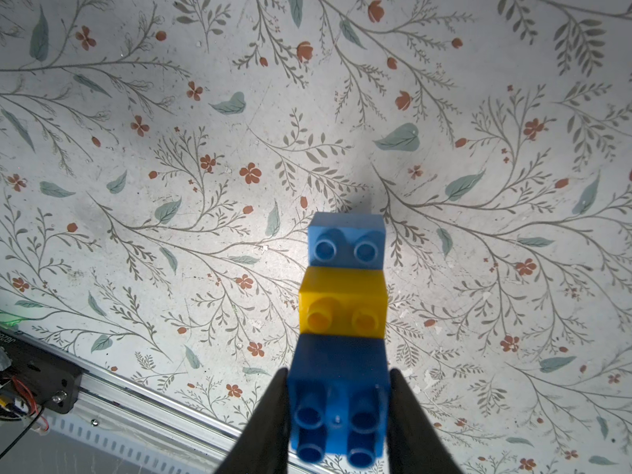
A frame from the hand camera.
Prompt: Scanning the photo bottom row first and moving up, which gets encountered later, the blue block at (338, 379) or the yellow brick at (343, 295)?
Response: The yellow brick

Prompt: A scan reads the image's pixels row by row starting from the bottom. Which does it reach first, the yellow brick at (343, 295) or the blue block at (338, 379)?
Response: The blue block

